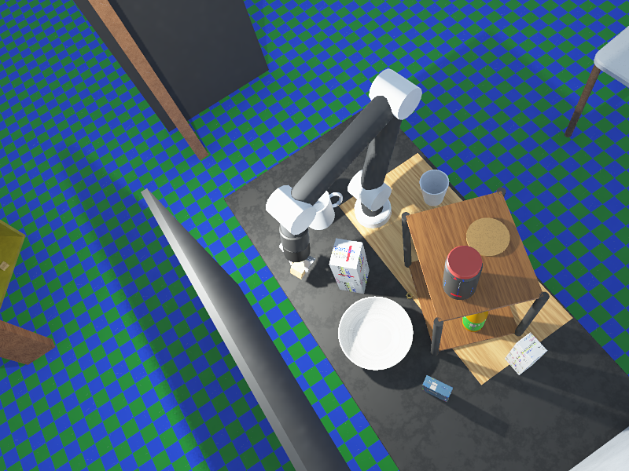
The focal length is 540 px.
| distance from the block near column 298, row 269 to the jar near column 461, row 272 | 0.5 metres |
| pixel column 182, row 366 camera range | 2.1 metres |
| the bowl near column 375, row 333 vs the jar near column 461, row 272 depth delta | 0.4 metres |
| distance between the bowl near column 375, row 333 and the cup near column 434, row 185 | 0.5 metres |
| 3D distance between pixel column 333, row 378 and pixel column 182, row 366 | 0.6 metres |
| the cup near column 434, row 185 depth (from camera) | 1.6 metres |
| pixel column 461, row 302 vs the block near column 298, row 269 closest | Pixel column 461, row 302 |
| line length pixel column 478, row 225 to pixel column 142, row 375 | 1.5 metres |
